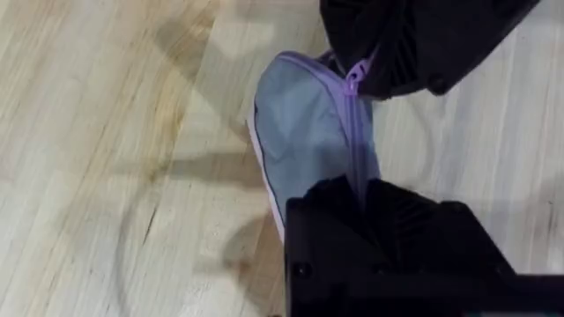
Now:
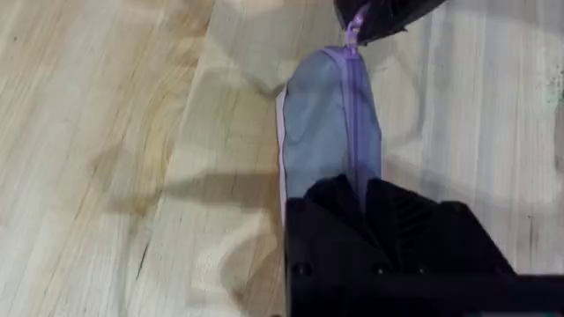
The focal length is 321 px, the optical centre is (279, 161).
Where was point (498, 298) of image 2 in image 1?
on the gripper
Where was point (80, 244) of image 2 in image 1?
[87, 205]
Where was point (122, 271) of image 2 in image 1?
[129, 234]
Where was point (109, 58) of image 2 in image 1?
[121, 14]
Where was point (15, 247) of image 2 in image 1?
[22, 204]
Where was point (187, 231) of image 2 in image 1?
[196, 198]
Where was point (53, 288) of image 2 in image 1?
[59, 247]
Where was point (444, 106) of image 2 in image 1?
[470, 84]
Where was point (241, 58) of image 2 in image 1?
[260, 21]
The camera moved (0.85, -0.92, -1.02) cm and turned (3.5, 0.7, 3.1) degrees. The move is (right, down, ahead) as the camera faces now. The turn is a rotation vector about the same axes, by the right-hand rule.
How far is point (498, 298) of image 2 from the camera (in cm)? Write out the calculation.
Match in image 1: it moves with the camera, so can't triangulate
Depth by eye: about 10.0 cm
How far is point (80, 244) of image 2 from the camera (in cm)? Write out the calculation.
Match in image 1: (87, 205)
Lens distortion: small
Without the rotation = (87, 205) rotated by (-3.5, -0.7, -3.1) degrees = (83, 236)
Shift in y = 236 - 244 = -8 px, too small to triangulate
Depth by eye: about 27.2 cm
